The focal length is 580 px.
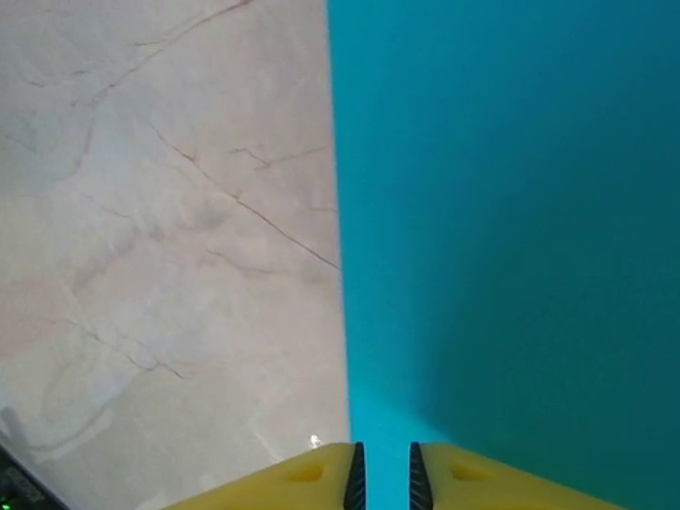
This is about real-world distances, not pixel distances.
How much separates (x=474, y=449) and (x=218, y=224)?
7.3 centimetres

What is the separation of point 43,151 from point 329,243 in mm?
116

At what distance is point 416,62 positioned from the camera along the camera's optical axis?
3.16 inches

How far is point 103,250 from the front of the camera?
0.179 metres

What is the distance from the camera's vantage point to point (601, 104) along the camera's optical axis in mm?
65

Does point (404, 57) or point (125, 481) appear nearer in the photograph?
point (404, 57)

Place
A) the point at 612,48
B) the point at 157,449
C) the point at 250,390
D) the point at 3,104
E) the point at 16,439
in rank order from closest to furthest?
the point at 612,48
the point at 250,390
the point at 3,104
the point at 157,449
the point at 16,439

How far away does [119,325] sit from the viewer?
19.3cm

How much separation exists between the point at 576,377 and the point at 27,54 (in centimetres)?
16.2

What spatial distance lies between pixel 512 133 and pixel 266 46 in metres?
0.049

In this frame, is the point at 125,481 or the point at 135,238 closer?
the point at 135,238

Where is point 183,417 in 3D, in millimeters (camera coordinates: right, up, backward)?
(-50, -52, -188)

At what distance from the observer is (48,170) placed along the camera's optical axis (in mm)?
182

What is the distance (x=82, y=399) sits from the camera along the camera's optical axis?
25.1cm

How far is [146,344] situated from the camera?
0.184m

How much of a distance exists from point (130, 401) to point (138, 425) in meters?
0.012

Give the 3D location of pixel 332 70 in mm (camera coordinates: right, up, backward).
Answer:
(-1, 30, -93)

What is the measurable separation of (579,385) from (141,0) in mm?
111

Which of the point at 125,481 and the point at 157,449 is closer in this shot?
the point at 157,449

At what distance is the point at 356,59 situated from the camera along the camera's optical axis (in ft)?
0.290

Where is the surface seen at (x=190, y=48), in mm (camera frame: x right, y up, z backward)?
(-29, 41, -115)

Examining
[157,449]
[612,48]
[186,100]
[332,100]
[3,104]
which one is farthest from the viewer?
[157,449]

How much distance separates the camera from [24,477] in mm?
392
